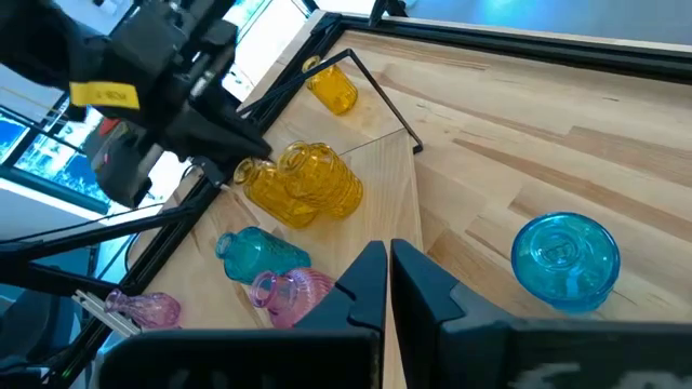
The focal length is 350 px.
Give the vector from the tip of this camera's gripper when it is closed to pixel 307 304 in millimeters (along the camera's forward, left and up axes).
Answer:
(184, 48, -74)

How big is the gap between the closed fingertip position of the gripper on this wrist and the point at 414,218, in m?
0.279

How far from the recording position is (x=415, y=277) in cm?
7.7

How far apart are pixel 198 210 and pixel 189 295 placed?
18.3 cm

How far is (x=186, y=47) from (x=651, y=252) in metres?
0.424

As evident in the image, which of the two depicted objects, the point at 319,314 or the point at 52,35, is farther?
the point at 52,35

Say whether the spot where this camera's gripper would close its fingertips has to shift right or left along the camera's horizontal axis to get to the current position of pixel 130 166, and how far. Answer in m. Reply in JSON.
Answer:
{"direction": "left", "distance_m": 0.174}

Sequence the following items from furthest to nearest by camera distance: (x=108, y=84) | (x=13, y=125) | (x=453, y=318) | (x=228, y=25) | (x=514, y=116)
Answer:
(x=13, y=125), (x=514, y=116), (x=228, y=25), (x=108, y=84), (x=453, y=318)

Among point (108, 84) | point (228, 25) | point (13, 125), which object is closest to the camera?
point (108, 84)

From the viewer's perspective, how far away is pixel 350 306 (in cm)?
6.4

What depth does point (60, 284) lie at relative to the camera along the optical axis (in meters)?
0.633

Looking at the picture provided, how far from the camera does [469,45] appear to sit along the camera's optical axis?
0.509 metres

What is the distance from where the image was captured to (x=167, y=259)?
0.734 m

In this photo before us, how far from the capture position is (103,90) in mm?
261

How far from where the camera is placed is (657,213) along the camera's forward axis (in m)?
0.299

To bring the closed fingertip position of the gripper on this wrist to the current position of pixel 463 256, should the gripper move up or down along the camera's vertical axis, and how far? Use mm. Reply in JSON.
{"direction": "down", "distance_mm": 49}

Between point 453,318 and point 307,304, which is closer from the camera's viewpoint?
point 453,318

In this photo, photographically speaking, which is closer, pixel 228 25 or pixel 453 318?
pixel 453 318

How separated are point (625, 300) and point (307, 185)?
30.4cm

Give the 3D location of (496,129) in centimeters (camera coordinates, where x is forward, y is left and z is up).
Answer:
(42.7, -17.6, 7.9)

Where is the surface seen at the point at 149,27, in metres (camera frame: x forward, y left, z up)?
(0.249, 0.146, 0.119)

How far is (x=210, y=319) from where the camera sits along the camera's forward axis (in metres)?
0.568

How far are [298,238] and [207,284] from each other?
255 mm

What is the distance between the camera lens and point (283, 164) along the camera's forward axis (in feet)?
1.291

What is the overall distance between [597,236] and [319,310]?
0.254 meters

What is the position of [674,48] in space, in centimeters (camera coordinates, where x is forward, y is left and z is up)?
(34.0, -31.4, 14.3)

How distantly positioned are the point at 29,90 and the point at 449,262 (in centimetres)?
316.5
